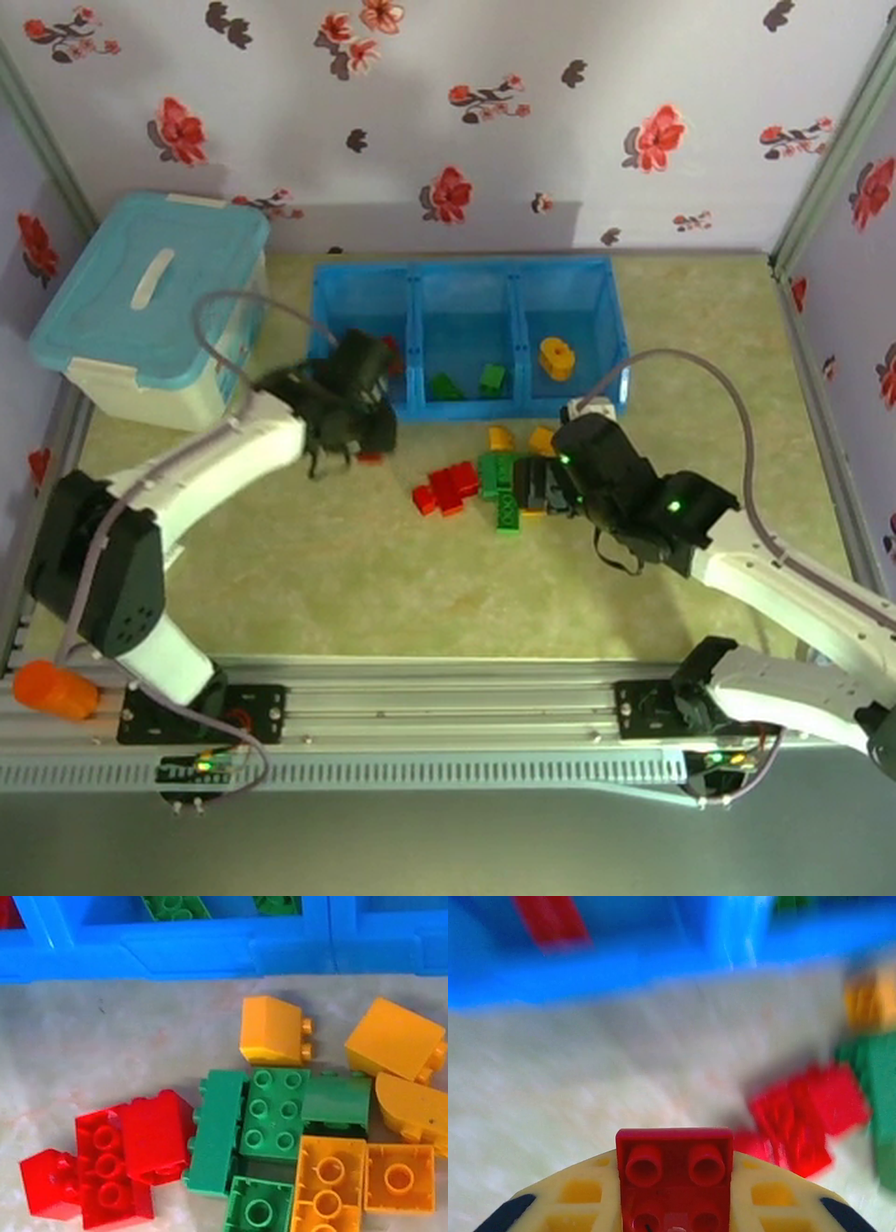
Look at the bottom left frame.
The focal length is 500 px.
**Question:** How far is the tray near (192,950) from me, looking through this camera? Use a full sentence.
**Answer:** The z-distance from the camera to the tray near (192,950) is 27 centimetres.

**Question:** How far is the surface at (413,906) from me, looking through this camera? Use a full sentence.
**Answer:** The z-distance from the camera to the surface at (413,906) is 29 centimetres.

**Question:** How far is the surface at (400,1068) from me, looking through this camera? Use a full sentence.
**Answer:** The z-distance from the camera to the surface at (400,1068) is 23 centimetres.

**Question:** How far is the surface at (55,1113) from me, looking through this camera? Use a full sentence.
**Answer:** The z-distance from the camera to the surface at (55,1113) is 32 centimetres.

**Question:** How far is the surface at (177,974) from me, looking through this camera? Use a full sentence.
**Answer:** The z-distance from the camera to the surface at (177,974) is 30 centimetres.

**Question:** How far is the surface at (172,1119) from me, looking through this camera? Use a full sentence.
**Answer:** The z-distance from the camera to the surface at (172,1119) is 26 centimetres.

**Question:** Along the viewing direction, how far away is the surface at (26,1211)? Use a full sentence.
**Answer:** Along the camera's viewing axis, the surface at (26,1211) is 30 centimetres out.

